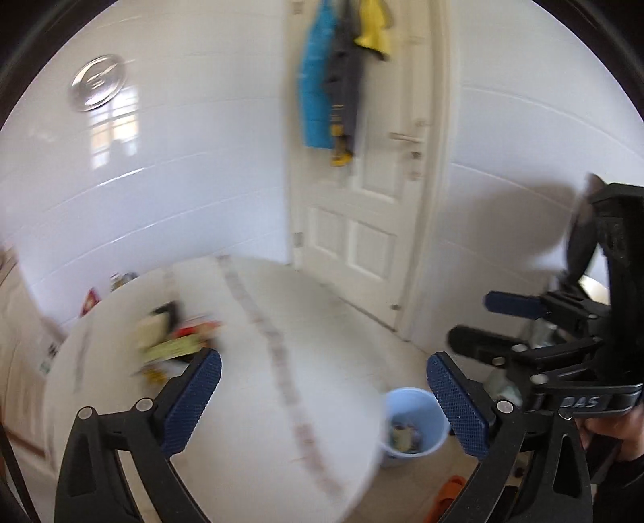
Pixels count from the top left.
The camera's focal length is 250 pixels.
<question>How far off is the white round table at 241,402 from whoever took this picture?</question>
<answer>about 9 inches</answer>
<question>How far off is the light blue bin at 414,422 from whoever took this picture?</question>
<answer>about 29 inches</answer>
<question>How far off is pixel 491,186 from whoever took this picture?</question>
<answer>about 26 inches</answer>
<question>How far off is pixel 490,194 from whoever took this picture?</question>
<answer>about 26 inches</answer>
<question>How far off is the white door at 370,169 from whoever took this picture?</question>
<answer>about 40 inches</answer>
